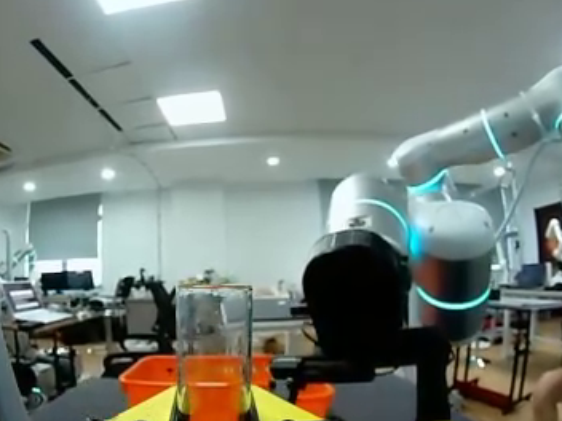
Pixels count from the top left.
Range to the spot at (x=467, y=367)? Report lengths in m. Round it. Roughly 2.27 meters
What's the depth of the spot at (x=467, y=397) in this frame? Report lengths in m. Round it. Roughly 2.03 meters
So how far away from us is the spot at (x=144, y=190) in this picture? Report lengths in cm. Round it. Roughly 517 centimeters
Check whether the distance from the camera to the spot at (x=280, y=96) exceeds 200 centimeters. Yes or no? Yes
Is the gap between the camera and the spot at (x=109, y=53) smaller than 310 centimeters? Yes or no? Yes
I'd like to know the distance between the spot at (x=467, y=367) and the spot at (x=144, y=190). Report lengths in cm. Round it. Roughly 500 centimeters
